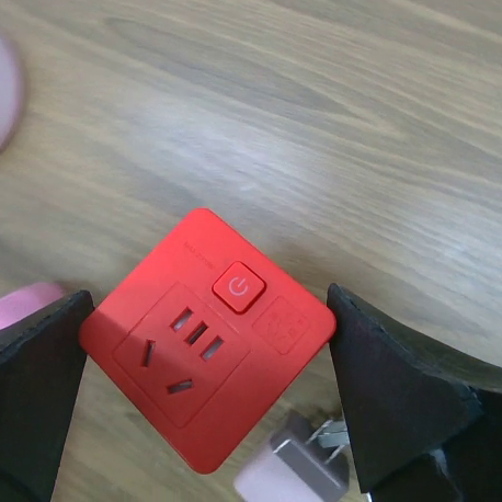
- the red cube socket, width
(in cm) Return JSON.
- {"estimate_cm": 6}
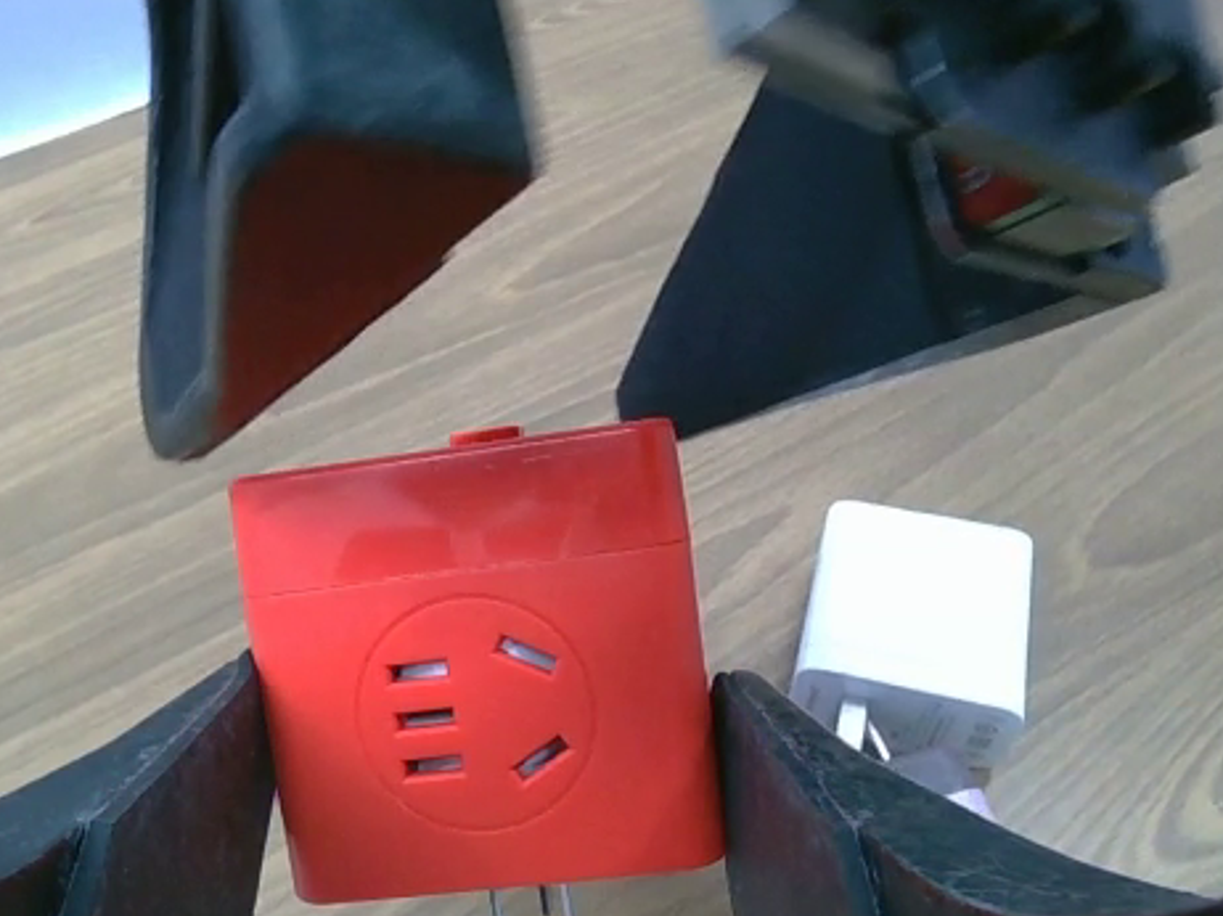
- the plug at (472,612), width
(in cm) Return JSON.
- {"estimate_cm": 6}
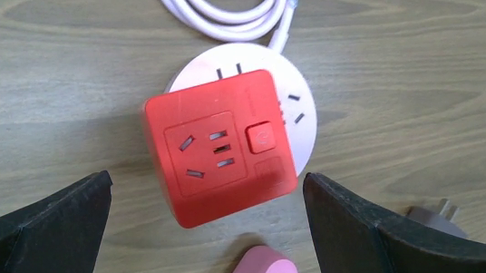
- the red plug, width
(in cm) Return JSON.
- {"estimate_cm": 6}
